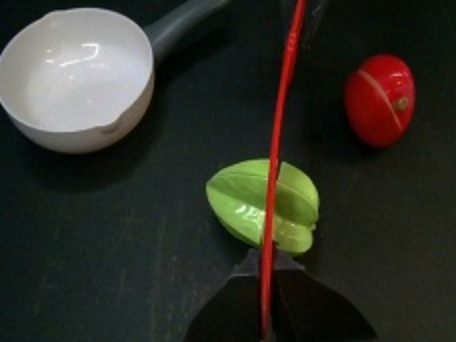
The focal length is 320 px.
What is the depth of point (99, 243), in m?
0.220
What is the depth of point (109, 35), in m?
0.278
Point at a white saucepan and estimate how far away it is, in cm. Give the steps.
Location: (75, 79)
Endpoints: (109, 11), (127, 133)
Apparent span = √((127 - 109)² + (133 - 11)²) = 123 px
Real span ≈ 9.8 cm
Depth = focal length × real span / apparent span = 320 × 9.8 / 123 = 25.5 cm
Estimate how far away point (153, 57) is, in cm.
25.9
